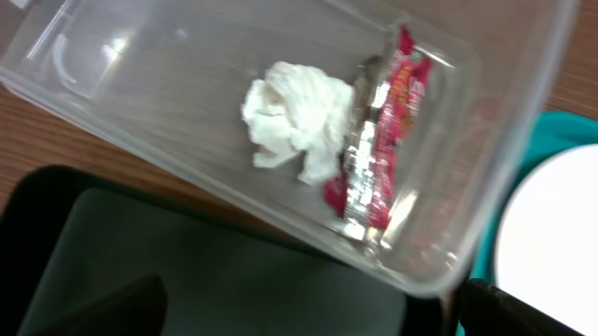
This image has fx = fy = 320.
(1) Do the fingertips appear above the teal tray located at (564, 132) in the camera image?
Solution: No.
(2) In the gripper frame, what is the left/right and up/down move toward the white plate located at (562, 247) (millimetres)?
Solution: Right: 187 mm; down: 79 mm.
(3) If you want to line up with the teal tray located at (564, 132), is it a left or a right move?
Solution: Right.
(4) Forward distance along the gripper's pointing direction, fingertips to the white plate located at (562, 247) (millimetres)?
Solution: About 120 mm.
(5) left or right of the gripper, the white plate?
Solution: Right.
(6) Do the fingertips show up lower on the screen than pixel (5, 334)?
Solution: No.
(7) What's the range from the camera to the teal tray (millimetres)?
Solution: About 247 mm.
